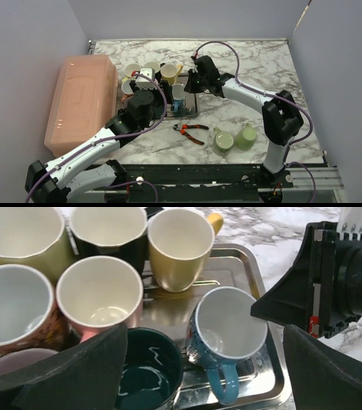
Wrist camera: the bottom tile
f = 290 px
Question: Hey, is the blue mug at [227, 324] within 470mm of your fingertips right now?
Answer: yes

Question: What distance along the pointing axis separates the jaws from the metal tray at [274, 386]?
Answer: 2.8in

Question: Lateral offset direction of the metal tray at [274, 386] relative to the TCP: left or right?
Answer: right

